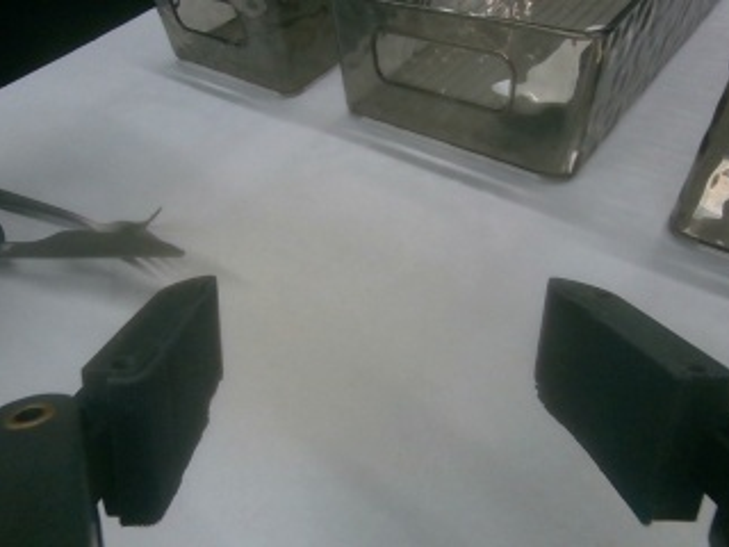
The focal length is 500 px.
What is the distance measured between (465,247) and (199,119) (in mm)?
223

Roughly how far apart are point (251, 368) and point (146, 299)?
0.07 m

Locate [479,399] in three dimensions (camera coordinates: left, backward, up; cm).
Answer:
(-4.3, -18.9, -4.8)

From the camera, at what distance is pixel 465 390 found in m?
0.19

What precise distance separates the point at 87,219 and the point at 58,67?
0.25m

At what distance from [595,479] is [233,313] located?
0.16 m

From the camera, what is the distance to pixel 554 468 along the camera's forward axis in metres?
0.17

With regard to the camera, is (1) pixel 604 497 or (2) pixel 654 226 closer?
(1) pixel 604 497

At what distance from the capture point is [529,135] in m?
0.25

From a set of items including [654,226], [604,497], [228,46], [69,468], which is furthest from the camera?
[228,46]

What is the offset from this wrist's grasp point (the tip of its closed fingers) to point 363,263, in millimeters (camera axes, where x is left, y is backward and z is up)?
(3, -128, 12)

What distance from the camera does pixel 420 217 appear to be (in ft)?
0.84

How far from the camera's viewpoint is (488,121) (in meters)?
0.26

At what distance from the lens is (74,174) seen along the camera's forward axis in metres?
0.33

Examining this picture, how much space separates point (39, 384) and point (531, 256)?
0.23 metres

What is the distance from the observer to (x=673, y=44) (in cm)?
30.2

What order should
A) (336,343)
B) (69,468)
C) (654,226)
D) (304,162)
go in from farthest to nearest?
(304,162), (654,226), (336,343), (69,468)

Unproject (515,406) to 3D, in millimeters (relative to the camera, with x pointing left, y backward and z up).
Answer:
(-55, -186, -49)

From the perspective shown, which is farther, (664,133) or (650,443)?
(664,133)

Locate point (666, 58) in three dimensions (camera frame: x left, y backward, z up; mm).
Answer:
(-179, -305, 129)

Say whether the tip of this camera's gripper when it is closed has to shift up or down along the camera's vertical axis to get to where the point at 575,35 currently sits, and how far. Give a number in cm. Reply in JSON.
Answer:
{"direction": "up", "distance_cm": 10.3}

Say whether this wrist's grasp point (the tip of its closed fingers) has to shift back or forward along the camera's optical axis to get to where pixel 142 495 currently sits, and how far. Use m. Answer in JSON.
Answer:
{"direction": "back", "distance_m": 0.046}

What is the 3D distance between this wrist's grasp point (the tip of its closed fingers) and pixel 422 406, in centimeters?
9.1

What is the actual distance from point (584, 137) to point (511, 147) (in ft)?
0.11

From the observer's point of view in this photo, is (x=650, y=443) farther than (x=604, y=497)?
No

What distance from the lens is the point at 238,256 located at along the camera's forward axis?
25.5 cm

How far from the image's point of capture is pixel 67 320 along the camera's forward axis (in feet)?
0.79
